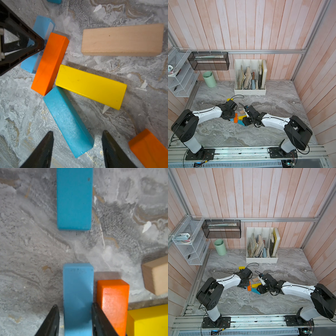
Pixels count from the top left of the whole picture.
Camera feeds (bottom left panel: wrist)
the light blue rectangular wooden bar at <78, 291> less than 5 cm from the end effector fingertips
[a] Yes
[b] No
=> a
